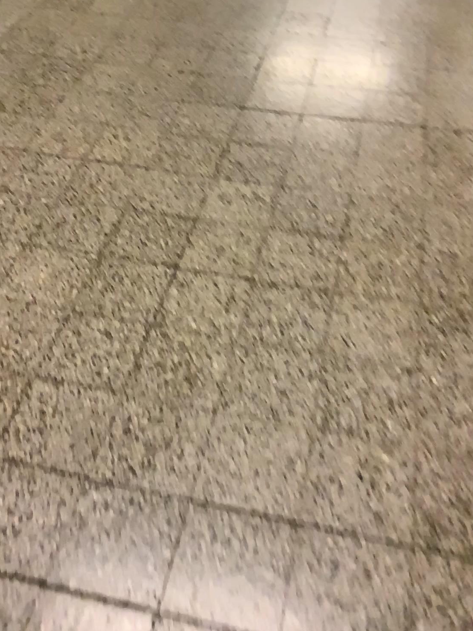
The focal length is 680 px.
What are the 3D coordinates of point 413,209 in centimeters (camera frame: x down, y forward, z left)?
(-29, 189, -49)

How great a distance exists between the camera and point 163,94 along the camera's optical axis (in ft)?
7.65

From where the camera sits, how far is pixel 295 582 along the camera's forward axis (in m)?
1.17

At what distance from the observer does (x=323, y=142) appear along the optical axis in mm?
2127

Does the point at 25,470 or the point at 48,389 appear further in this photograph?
the point at 48,389

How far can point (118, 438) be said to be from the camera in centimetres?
136

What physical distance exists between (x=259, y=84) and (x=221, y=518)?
1.65 m

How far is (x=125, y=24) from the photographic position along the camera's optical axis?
2744 mm

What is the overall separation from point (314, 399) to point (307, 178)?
2.64 feet

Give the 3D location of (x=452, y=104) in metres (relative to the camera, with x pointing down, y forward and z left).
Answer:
(-0.72, 2.31, -0.74)

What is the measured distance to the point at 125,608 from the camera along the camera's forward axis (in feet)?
3.75

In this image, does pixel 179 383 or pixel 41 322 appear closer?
pixel 179 383

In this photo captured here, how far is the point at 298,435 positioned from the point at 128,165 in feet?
3.44

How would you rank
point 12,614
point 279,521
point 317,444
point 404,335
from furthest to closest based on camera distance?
point 404,335
point 317,444
point 279,521
point 12,614

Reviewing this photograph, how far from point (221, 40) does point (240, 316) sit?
151cm

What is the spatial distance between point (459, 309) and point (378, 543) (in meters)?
0.64

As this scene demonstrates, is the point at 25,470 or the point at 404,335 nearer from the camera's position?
the point at 25,470

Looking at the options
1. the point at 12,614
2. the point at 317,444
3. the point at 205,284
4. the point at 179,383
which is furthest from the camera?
the point at 205,284

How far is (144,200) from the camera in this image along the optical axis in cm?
191

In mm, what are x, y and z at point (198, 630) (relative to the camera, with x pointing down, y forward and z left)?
(504, 1117, 61)

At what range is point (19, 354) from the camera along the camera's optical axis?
1.51 meters

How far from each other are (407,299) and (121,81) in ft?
4.49

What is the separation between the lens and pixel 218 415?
1.41 metres
